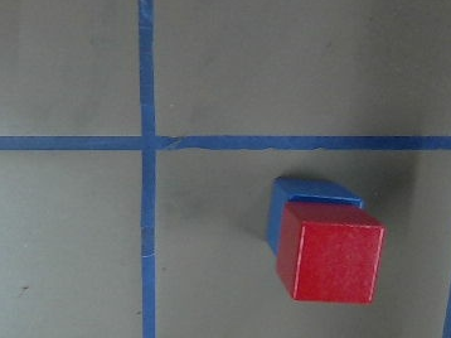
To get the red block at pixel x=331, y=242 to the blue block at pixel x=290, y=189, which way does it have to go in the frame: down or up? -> up
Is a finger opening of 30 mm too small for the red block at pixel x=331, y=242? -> yes
